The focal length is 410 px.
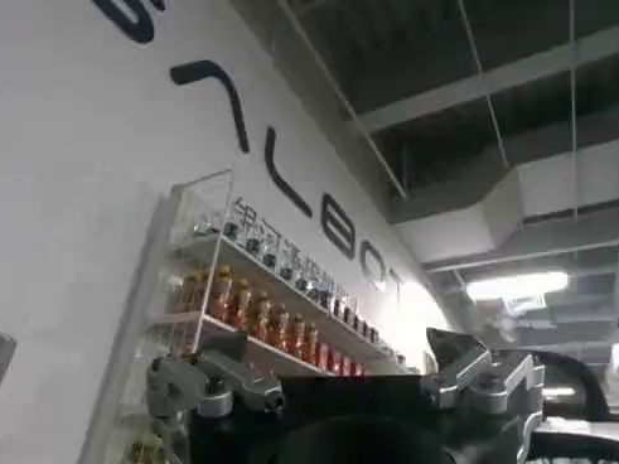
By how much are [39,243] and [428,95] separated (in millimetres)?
1347

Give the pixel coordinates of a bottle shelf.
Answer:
(266, 315)

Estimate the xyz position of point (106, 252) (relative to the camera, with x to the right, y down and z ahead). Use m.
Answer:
(-0.331, 0.034, 0.660)

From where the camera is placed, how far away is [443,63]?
148.3 cm

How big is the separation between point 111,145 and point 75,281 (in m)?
0.248

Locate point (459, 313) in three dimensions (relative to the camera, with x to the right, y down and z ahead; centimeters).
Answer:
(84.2, 45.4, 230.0)

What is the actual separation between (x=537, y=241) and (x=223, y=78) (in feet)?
5.309

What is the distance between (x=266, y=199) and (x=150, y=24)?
1.561 feet

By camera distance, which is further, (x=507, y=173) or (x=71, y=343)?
(x=507, y=173)

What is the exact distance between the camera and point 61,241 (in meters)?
0.599

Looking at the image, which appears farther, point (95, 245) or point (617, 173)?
point (617, 173)

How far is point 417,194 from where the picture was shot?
1849mm

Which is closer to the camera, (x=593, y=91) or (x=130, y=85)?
(x=130, y=85)

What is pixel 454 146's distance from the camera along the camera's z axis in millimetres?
1813

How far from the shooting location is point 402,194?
188.7 centimetres

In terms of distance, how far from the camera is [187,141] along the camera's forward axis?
87.6 cm

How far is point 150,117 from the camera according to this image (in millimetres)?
800

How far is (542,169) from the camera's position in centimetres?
163.3
